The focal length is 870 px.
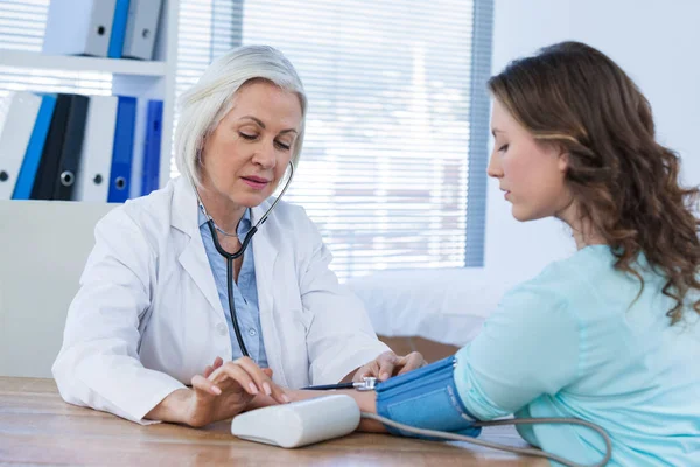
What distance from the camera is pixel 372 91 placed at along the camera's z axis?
464 centimetres

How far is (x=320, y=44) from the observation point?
4508 millimetres

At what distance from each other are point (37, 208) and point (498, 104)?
1349 millimetres

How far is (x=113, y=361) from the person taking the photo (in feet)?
4.46

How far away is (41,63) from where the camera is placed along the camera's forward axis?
7.23 ft

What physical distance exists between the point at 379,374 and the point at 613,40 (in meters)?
2.96

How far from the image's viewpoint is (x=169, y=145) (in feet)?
7.50

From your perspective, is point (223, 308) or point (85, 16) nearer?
point (223, 308)

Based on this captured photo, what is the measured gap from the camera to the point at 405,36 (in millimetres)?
4723

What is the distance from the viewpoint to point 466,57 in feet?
16.1

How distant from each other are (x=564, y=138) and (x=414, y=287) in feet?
7.75

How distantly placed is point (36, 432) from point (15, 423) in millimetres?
65

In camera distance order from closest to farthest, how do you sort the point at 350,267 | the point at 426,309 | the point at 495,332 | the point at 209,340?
the point at 495,332
the point at 209,340
the point at 426,309
the point at 350,267

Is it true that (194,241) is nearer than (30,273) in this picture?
Yes

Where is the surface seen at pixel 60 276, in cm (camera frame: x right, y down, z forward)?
(-71, 10, 213)

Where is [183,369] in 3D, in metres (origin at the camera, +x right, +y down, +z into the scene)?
(-0.32, 0.26, 1.65)

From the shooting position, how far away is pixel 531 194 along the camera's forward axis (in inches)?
46.4

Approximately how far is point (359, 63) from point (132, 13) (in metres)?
2.41

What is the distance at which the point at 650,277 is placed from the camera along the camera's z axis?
43.8 inches

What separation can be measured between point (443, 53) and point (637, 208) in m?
3.83

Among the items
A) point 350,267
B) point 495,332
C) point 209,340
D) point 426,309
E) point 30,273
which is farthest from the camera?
point 350,267

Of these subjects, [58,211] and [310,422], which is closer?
[310,422]

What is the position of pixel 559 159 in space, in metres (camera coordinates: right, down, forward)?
(0.28, -0.10, 1.16)
